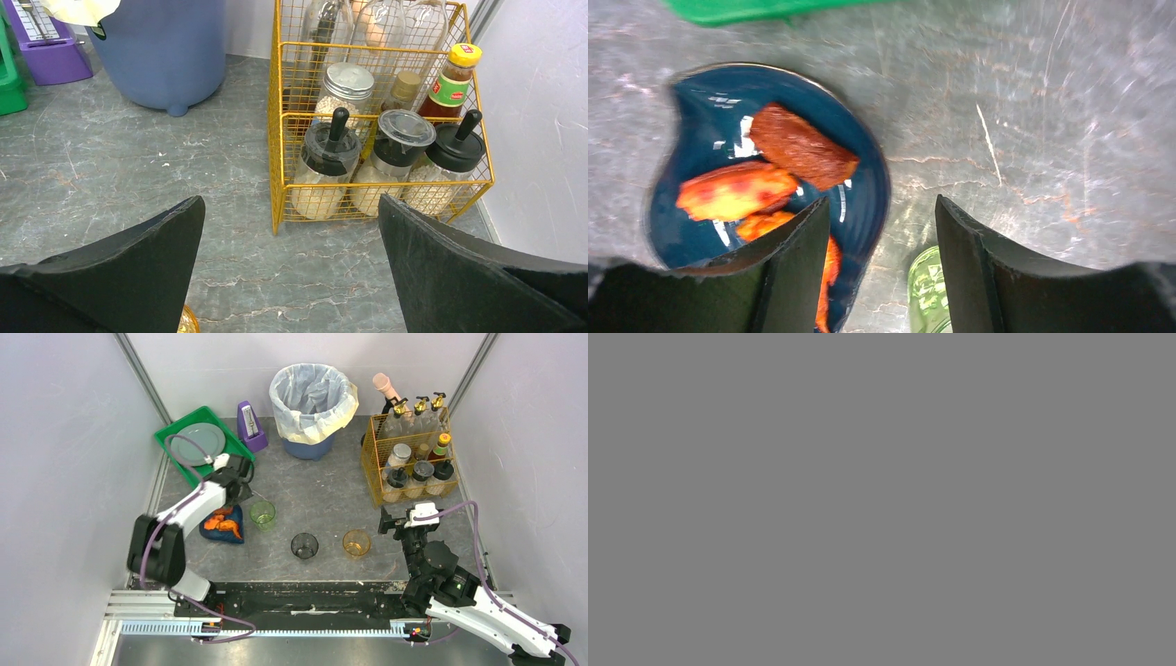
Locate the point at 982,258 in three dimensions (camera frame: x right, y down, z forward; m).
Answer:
(0.026, 0.024, 0.079)

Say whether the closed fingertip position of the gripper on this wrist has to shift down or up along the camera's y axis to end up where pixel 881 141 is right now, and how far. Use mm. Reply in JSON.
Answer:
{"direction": "up", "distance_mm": 38}

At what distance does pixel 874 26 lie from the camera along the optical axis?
207 millimetres

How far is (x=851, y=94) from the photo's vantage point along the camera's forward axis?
215mm

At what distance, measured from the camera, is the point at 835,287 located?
221 millimetres

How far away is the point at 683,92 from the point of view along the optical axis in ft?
0.579

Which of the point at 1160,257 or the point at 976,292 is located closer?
the point at 976,292

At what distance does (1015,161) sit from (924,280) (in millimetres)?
119

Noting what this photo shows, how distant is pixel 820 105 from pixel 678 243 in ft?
0.445

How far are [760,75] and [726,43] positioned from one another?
0.144 ft

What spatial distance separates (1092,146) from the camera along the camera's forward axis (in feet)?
0.814

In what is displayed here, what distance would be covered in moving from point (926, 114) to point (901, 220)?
8.6 cm

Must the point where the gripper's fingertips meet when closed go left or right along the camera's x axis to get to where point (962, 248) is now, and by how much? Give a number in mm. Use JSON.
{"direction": "right", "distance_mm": 27}

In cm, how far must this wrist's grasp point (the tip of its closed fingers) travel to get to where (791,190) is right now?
8.5

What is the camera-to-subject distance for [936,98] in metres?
0.223

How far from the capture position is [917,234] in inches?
9.66

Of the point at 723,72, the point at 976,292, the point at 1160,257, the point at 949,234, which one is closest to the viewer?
the point at 976,292

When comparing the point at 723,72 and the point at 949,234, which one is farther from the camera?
the point at 723,72

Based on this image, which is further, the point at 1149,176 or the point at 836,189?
the point at 1149,176

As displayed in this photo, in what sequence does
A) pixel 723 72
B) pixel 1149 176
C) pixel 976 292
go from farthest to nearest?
pixel 1149 176 > pixel 723 72 > pixel 976 292

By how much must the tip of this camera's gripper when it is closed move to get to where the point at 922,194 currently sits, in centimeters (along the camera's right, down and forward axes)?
(3.1, 0.3, 9.0)

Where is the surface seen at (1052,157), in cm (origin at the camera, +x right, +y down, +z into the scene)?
(13.8, -0.8, 24.6)

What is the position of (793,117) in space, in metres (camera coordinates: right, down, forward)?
(-0.060, -0.031, 0.190)

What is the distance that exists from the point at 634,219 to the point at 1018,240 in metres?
0.304

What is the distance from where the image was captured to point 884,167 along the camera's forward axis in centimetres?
21.1

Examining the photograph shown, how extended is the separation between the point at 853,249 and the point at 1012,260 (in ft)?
0.539

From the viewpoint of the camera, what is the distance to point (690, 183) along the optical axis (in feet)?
0.625
